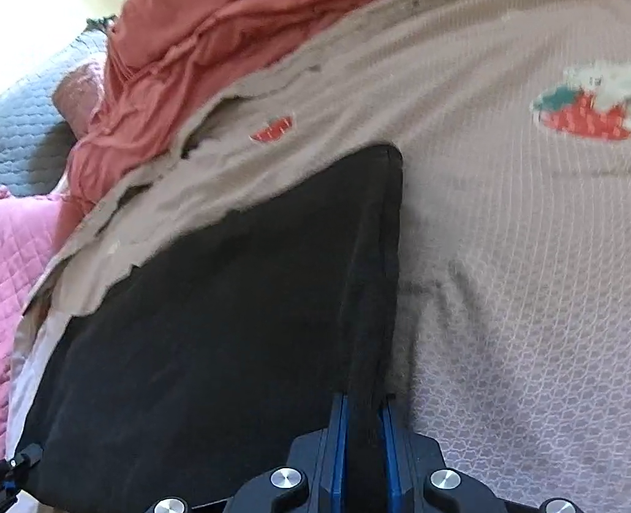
1. Tell me the distance from the viewpoint to the surface at x=205, y=130. Answer in a sentence.
The depth is 51.5 cm.
2. The surface at x=242, y=239 closer than the surface at x=362, y=397?
No.
3. Give an estimate of the distance between the surface at x=626, y=292 and the surface at x=460, y=327. Answer in a sentence.
I'd say 7.2 cm.
4. What's the depth to the surface at x=143, y=98? Answer in a sentence.
The surface at x=143, y=98 sits about 55.5 cm away.
